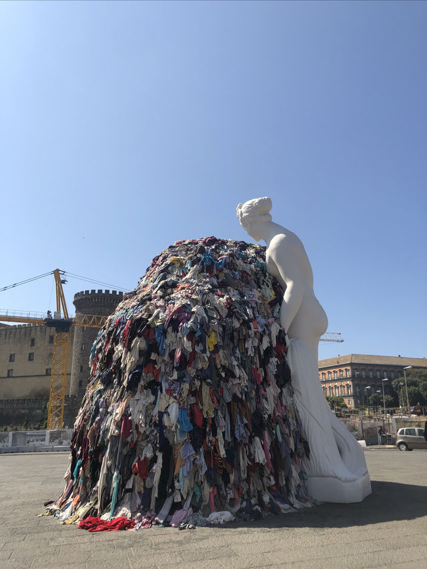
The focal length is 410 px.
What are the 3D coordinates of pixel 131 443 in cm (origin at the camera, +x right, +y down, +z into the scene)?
(-103, 201, 523)

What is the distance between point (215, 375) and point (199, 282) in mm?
1597

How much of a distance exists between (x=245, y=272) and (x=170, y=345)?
7.23 ft

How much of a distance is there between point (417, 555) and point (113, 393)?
398 cm

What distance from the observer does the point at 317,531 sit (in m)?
4.55

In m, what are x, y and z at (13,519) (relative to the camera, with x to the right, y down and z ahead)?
(-2.69, 3.16, 5.57)

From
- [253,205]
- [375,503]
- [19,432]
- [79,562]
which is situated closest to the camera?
[79,562]

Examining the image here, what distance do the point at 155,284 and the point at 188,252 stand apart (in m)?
0.91

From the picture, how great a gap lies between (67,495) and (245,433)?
2.88m

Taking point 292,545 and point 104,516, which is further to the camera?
point 104,516

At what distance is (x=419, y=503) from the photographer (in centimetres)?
593

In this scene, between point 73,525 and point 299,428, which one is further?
point 299,428

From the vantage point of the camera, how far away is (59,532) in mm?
4758

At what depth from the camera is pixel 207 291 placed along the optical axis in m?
6.31

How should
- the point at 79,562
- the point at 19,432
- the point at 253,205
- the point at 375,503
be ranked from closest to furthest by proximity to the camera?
the point at 79,562
the point at 375,503
the point at 253,205
the point at 19,432

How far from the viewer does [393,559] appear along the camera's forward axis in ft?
12.3

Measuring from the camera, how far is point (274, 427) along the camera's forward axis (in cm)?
587

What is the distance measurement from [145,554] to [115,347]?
9.56ft

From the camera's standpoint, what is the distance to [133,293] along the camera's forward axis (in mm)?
7359

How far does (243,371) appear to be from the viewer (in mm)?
5750

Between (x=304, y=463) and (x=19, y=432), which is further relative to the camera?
(x=19, y=432)

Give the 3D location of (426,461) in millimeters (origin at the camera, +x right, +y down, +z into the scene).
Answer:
(6636, 5524, 12906)

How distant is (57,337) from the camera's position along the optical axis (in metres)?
50.2
